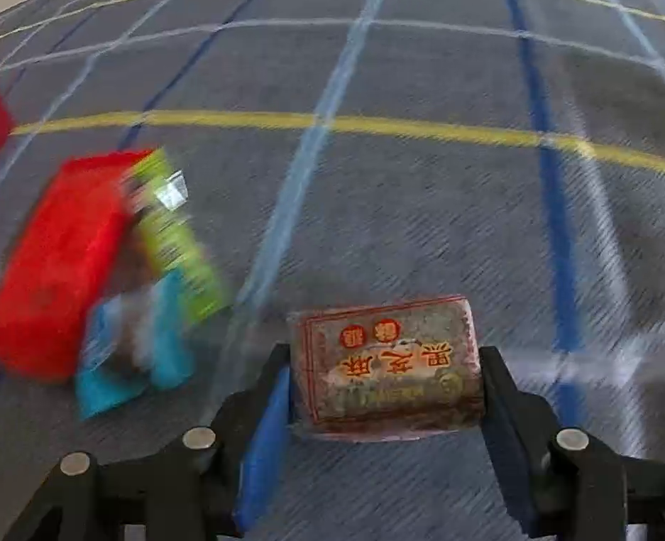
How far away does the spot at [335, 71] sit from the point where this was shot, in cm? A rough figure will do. 22 cm
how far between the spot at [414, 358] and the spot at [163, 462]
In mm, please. 63 mm
